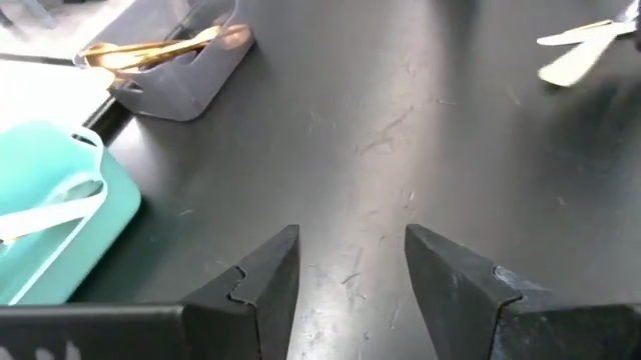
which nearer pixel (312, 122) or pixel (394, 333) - pixel (394, 333)
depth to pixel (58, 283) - 269 millimeters
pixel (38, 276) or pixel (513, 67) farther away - pixel (513, 67)
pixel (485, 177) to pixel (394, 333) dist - 154 millimeters
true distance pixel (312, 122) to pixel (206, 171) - 127 millimeters
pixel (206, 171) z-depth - 349 millimeters
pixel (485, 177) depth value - 283 millimeters
